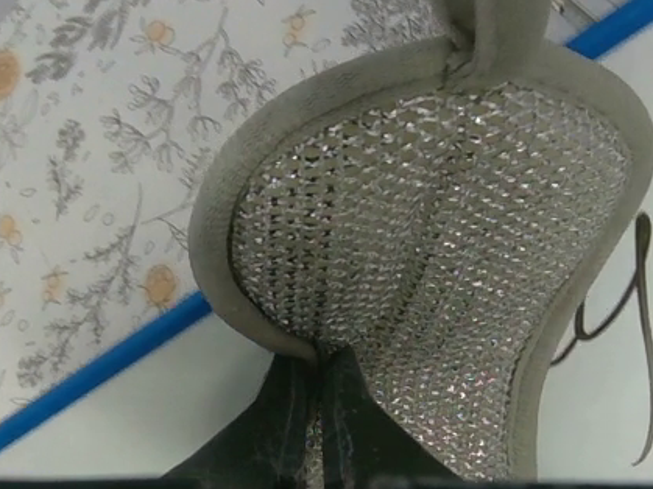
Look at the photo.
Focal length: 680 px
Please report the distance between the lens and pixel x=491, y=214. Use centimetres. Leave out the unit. 12.0
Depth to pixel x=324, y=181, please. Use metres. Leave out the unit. 0.109
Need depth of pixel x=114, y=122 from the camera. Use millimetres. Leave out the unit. 359
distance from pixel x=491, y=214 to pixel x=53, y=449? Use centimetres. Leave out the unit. 12.0
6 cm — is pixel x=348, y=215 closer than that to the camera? no
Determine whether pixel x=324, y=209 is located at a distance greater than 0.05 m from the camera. yes
